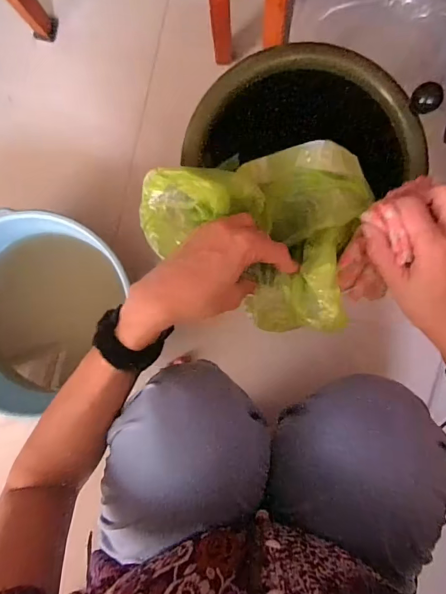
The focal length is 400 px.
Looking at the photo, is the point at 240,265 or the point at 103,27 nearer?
the point at 240,265

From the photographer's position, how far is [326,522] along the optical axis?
343mm

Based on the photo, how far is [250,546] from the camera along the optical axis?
0.310m

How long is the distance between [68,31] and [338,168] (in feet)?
2.038

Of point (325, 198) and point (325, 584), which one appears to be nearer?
point (325, 584)

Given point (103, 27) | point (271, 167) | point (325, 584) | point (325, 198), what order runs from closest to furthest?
point (325, 584)
point (325, 198)
point (271, 167)
point (103, 27)

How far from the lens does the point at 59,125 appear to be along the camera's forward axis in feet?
2.307

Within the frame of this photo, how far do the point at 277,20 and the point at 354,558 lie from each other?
22.42 inches

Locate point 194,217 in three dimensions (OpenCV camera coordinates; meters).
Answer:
(-0.026, -0.071, 0.358)

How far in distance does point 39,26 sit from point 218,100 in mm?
485

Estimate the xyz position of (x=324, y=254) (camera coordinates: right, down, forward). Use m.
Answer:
(0.089, -0.038, 0.352)

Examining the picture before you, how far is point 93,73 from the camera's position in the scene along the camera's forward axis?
70.8cm

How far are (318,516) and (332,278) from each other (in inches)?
8.13

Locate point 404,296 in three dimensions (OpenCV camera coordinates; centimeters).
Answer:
(15.3, 0.0, 33.7)

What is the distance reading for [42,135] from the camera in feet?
2.279

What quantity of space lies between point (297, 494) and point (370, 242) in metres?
0.233

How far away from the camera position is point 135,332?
0.977ft

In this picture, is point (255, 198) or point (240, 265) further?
point (255, 198)

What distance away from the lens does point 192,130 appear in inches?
14.64

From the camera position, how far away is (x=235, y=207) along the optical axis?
0.380 meters

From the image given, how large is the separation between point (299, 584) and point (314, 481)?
0.088 metres

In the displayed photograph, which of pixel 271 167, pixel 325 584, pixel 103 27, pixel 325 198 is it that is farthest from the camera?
pixel 103 27

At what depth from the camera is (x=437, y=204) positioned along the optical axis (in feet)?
1.074
